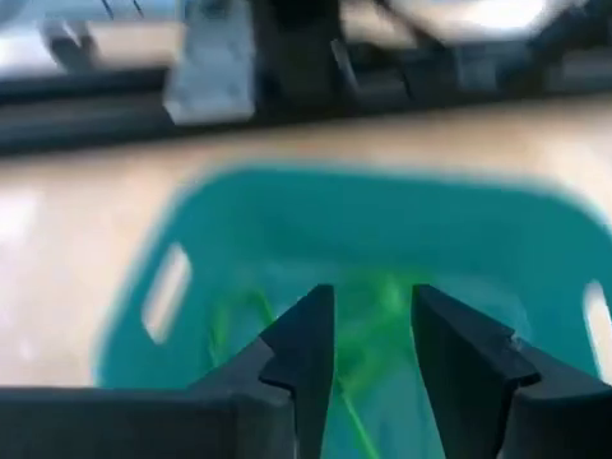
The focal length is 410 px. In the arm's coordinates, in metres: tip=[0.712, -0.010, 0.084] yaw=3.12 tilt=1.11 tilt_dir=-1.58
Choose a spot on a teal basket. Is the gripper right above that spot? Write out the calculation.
Teal basket: pixel (282, 228)
Going straight down, the gripper lands at: (374, 401)
Offset right in the image ≈ -0.038 m
Offset up in the image ≈ 0.064 m
Image right, in the arm's axes = (cos(yaw), sin(yaw)) = (cos(3.12), sin(3.12)) = (-1.000, 0.022)
Image up, in the arm's axes = (-sin(yaw), cos(yaw)) = (-0.022, -1.000)
Move = offset right · image right + offset up · image up = -0.038 · (-1.000, 0.022) + 0.064 · (-0.022, -1.000) = (0.037, -0.065) m
New position = tip + move = (0.712, -0.010) + (0.037, -0.065) = (0.749, -0.075) m
Distance to move = √(0.037² + (-0.065)²) = 0.075 m
Lined up (within 0.02 m)? 0.075 ≥ 0.02, so no
